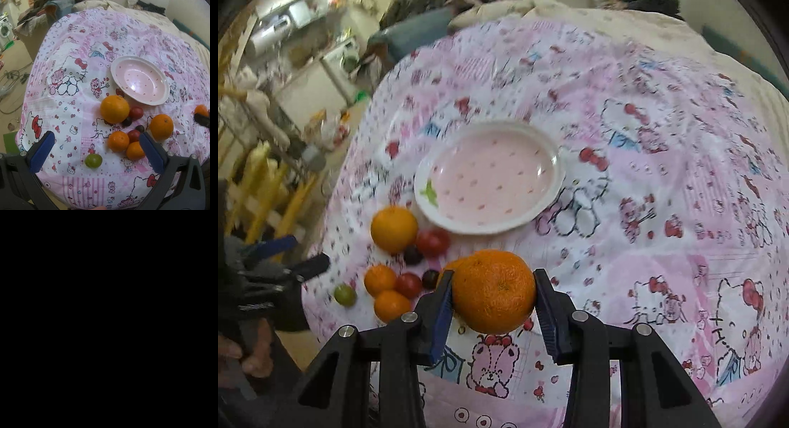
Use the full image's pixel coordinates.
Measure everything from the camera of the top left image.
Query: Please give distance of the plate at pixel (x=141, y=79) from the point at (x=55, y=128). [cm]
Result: About 28.4 centimeters.
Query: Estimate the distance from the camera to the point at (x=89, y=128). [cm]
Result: About 20.0 centimeters.
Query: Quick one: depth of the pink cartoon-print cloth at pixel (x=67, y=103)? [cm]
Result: About 21.0 centimeters.
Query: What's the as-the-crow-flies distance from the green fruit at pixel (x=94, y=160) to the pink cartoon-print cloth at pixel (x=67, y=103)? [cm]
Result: About 13.3 centimeters.
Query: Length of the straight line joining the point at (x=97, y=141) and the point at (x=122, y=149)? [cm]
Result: About 5.4 centimeters.
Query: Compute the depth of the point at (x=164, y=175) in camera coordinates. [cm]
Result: About 4.3 centimeters.
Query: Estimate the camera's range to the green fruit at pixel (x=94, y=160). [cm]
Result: About 15.5 centimeters.
